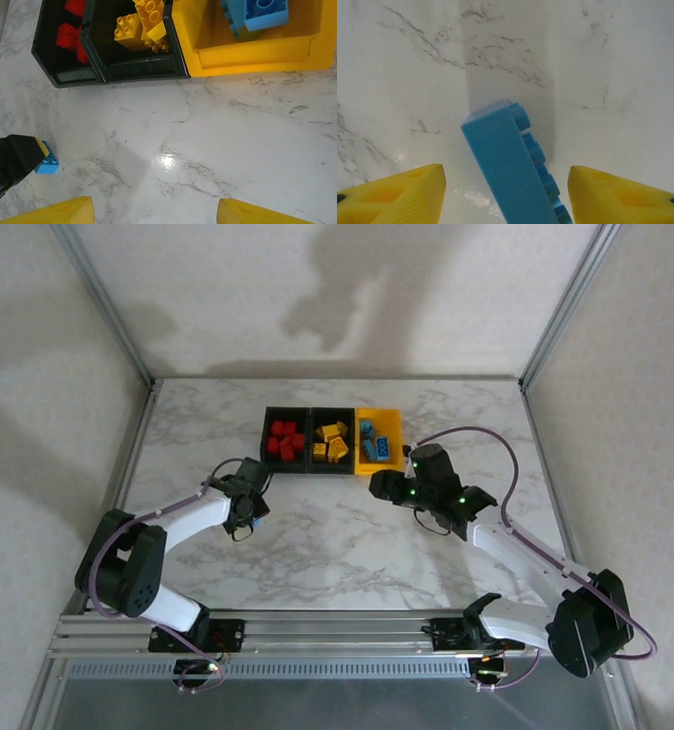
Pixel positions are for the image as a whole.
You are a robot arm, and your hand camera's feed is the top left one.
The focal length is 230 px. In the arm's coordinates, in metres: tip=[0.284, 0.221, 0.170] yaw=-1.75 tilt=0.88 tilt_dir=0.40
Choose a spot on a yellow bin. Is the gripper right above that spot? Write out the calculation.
Yellow bin: pixel (254, 59)
Spot straight below the gripper: (246, 195)
Gap right in the picture: about 0.027 m
Gap up in the picture: about 0.116 m
Picture right, in the arm's axes = (cos(yaw), sin(yaw)) = (cos(-1.75), sin(-1.75)) = (-0.178, -0.984)
Picture up, in the arm's axes = (-sin(yaw), cos(yaw)) = (0.984, -0.178)
Move = gap right * picture right + gap up * picture up = 0.027 * (-0.178, -0.984) + 0.116 * (0.984, -0.178) = (0.109, -0.047) m
New position = tip + move = (0.284, 0.221) + (0.109, -0.047) = (0.393, 0.174) m
Distance to move = sqrt(0.109^2 + (-0.047)^2) = 0.119 m
Lined up (within 0.02 m)? 0.119 >= 0.02, so no
